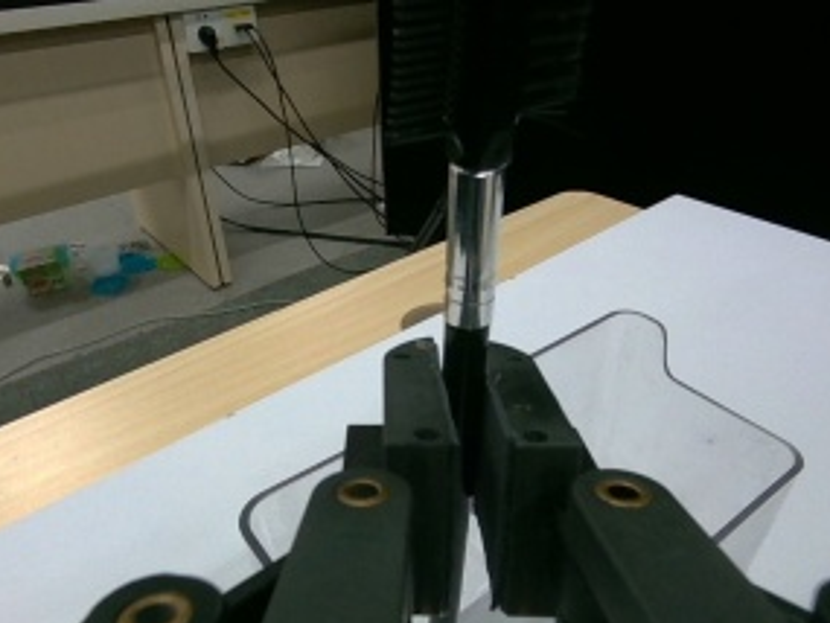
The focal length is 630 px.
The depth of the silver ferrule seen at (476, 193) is 3.3 inches.
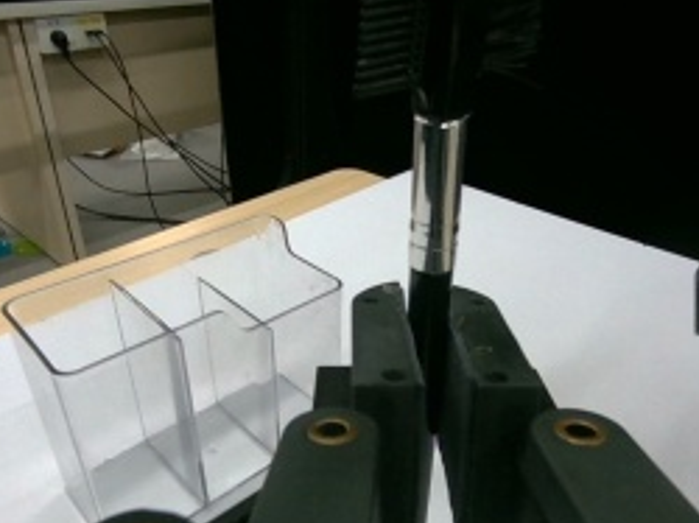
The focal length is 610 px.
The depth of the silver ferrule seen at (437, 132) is 3.3 inches.
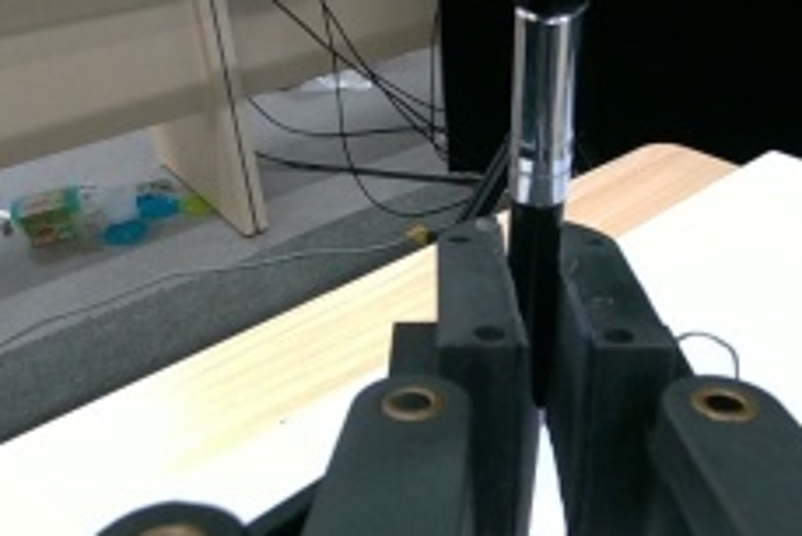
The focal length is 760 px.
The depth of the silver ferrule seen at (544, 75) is 3.4 inches.
